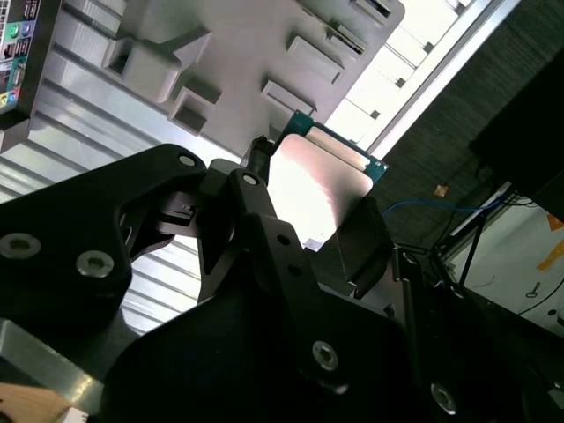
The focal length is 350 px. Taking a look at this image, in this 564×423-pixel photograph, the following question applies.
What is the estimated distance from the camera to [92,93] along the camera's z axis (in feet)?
1.154

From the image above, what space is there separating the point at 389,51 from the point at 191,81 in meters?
0.195

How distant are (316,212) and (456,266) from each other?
1421mm

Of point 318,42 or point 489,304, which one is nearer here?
point 318,42

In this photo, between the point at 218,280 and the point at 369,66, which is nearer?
the point at 218,280

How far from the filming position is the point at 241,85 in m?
0.348

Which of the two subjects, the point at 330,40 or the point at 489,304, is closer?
the point at 330,40

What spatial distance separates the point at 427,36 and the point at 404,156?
3.185 feet

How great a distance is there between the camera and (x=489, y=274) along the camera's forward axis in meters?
1.422

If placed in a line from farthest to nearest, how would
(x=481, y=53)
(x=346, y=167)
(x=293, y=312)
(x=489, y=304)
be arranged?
(x=489, y=304) → (x=481, y=53) → (x=346, y=167) → (x=293, y=312)

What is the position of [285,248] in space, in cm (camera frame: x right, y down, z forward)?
(0.1, 1.0, 8.6)

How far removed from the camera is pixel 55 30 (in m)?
0.315

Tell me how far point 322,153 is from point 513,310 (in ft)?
5.938

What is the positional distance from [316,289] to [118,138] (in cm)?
36.9

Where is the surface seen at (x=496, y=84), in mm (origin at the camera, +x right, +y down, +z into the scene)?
(692, -400, 1106)

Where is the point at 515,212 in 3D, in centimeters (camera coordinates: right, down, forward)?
(84.3, 1.4, 124.3)

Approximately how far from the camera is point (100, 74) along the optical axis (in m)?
0.341

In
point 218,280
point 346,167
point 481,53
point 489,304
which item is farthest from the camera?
point 489,304

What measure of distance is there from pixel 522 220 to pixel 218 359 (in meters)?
1.499

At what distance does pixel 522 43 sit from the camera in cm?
103.9

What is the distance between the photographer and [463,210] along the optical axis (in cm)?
138.2

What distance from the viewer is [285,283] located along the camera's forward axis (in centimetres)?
7.5

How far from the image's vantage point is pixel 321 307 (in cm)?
7.4
